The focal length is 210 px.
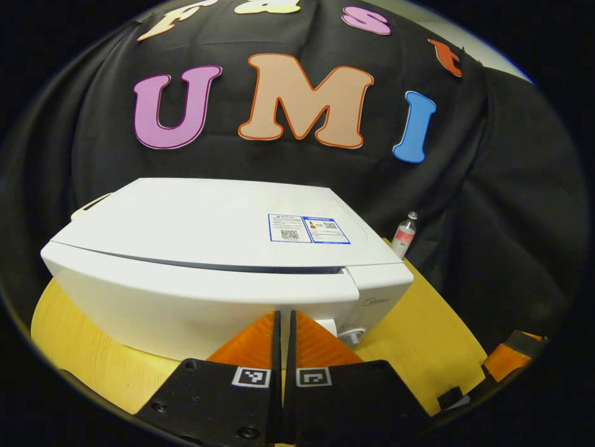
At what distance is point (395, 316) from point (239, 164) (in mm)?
602

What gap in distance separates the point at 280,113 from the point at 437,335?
0.75 m

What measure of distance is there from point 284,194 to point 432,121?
25.34 inches

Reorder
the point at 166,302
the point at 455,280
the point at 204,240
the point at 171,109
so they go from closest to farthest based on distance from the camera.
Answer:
1. the point at 166,302
2. the point at 204,240
3. the point at 171,109
4. the point at 455,280

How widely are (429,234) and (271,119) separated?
2.552 feet

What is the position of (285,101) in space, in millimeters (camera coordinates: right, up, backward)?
(-26, 369, -446)

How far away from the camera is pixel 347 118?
493 mm

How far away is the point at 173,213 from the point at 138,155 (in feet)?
1.70

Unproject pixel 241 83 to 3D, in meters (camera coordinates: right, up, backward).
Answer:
(-0.144, 0.429, -0.405)

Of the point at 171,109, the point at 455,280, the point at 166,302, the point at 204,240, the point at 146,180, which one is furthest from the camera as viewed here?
the point at 455,280

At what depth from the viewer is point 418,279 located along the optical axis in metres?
0.52

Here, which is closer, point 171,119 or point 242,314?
point 242,314

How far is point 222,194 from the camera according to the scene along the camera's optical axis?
266mm

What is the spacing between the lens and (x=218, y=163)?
0.52 metres

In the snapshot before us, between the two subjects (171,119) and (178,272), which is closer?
(178,272)

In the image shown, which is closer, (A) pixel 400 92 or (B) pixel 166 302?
(B) pixel 166 302

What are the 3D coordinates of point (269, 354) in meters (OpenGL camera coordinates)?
(-0.014, -0.077, -0.084)

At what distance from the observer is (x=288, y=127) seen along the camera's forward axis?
1.619ft

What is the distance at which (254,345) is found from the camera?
0.297 ft

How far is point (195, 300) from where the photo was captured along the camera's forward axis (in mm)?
117

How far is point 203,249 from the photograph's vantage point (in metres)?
0.15

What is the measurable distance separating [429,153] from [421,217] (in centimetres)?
27.8

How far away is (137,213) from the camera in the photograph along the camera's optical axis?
182mm
